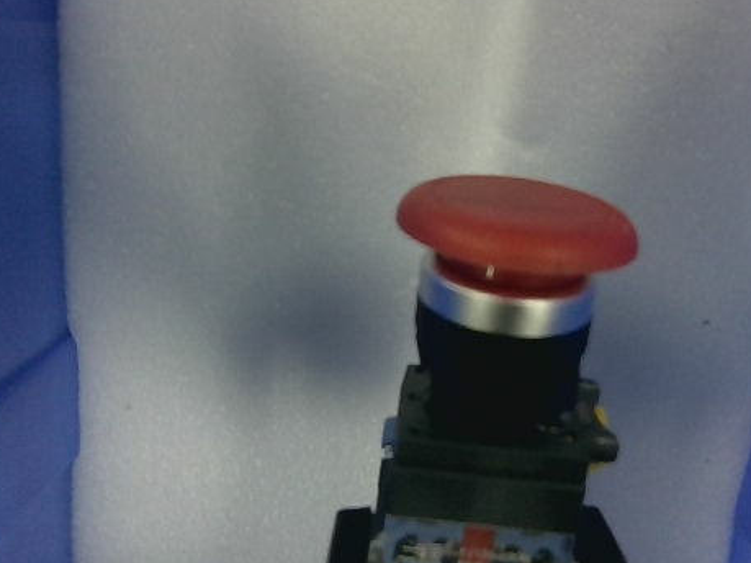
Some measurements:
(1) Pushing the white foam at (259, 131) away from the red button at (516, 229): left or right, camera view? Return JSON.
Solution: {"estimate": "left"}
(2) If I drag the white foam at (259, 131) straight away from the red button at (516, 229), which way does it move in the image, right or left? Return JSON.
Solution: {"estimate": "left"}
